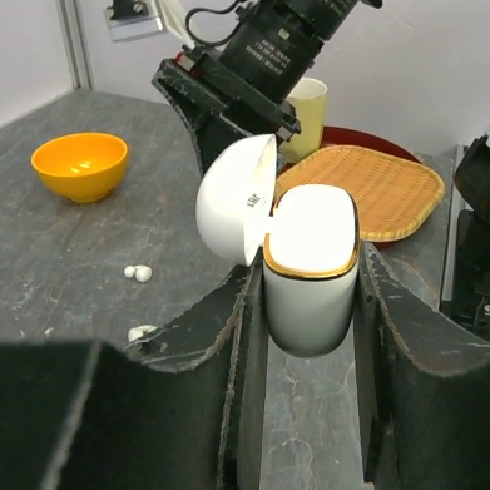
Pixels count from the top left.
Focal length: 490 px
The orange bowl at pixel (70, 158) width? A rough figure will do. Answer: approximately 0.11 meters
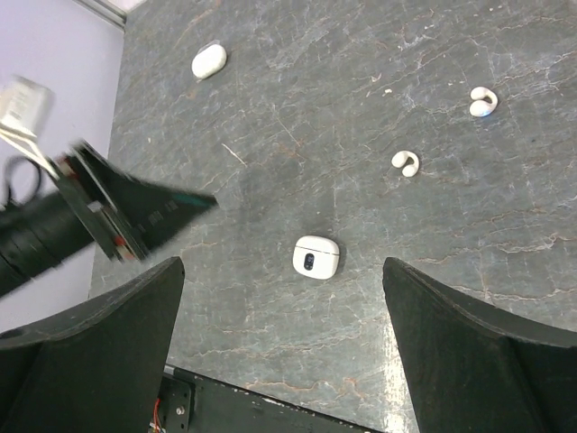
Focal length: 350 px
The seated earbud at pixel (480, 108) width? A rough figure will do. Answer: approximately 0.02 meters
